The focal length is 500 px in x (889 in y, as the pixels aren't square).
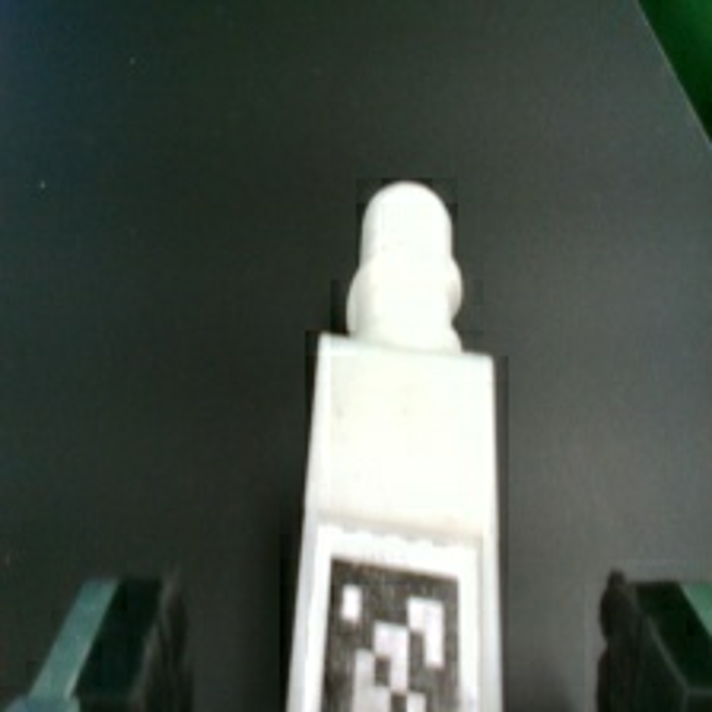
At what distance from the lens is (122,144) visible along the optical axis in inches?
5.57

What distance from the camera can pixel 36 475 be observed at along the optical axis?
0.371 ft

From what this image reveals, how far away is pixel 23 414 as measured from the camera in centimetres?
11.7

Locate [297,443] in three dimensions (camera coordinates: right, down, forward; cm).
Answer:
(-1.5, 1.2, 11.5)

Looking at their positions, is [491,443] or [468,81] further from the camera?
[468,81]

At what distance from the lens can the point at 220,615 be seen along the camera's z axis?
10.4 cm

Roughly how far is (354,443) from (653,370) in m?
0.080

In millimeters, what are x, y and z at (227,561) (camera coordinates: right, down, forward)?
(-29, 25, 107)

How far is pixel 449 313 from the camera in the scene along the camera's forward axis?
101mm

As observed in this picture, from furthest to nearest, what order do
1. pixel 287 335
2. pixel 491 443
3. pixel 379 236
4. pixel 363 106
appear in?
1. pixel 363 106
2. pixel 287 335
3. pixel 379 236
4. pixel 491 443

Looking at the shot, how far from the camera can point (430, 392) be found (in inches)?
3.32

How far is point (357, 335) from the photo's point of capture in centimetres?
9.8

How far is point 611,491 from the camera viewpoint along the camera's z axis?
11.1 centimetres

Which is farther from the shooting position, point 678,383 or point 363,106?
point 363,106

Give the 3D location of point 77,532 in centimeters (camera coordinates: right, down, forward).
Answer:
(-6.1, 2.2, 10.9)

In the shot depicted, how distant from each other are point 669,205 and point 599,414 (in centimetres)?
4.4

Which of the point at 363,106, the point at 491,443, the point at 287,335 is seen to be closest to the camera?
the point at 491,443

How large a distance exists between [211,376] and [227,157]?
0.129 ft

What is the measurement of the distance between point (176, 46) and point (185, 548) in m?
0.090

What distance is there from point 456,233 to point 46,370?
0.338 ft

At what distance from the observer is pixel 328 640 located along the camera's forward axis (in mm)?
73

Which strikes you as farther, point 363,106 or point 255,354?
point 363,106
